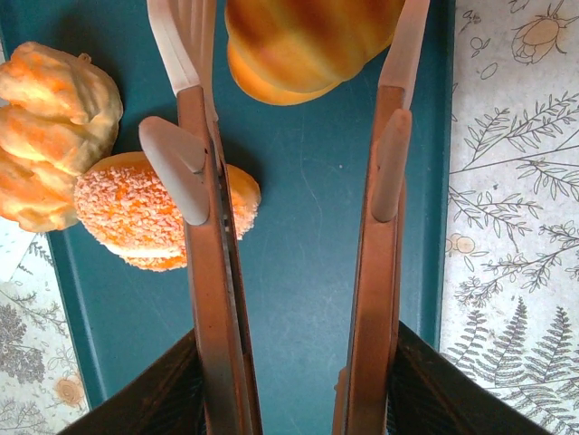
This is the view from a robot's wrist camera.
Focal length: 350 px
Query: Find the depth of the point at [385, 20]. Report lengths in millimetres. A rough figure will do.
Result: 139 millimetres.
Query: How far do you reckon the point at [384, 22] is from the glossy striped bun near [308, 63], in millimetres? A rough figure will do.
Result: 35 millimetres.
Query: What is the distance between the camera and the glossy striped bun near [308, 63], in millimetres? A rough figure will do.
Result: 143 millimetres.
